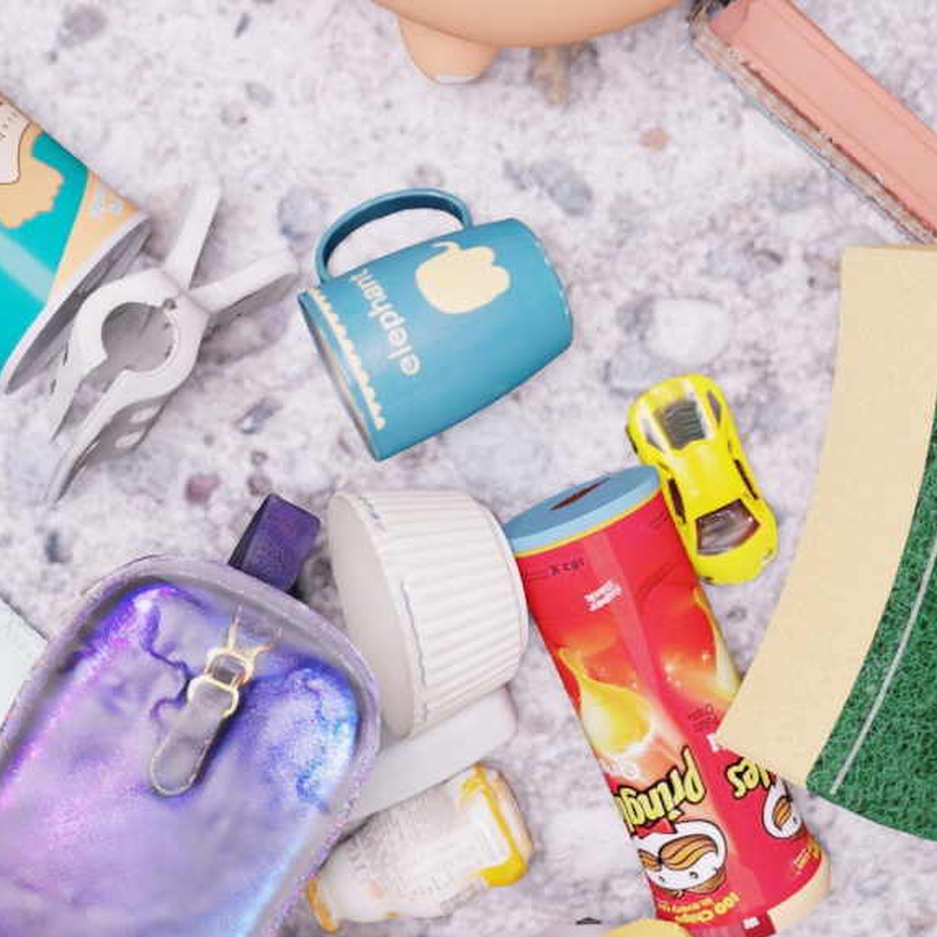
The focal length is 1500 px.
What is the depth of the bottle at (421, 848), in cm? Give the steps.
Opposite edges: (315, 914), (521, 811)
Physical span ≈ 11.1 cm
Span in pixels = √((521 − 315)² + (914 − 811)²) = 230 px
Distance = focal length × physical span ÷ span in pixels = 1500 × 11.1 ÷ 230 = 72.4 cm
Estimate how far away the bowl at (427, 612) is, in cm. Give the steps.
Opposite edges: (415, 490), (415, 735)
Physical span ≈ 11.1 cm
Span in pixels = 735 − 490 = 245 px
Distance = focal length × physical span ÷ span in pixels = 1500 × 11.1 ÷ 245 = 68.0 cm
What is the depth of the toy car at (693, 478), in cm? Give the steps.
Opposite edges: (658, 383), (756, 576)
Physical span ≈ 10.3 cm
Span in pixels = √((756 − 658)² + (576 − 383)²) = 216 px
Distance = focal length × physical span ÷ span in pixels = 1500 × 10.3 ÷ 216 = 71.5 cm
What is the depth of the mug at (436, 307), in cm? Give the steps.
Opposite edges: (321, 358), (539, 243)
Physical span ≈ 10.9 cm
Span in pixels = √((539 − 321)² + (358 − 243)²) = 246 px
Distance = focal length × physical span ÷ span in pixels = 1500 × 10.9 ÷ 246 = 66.5 cm
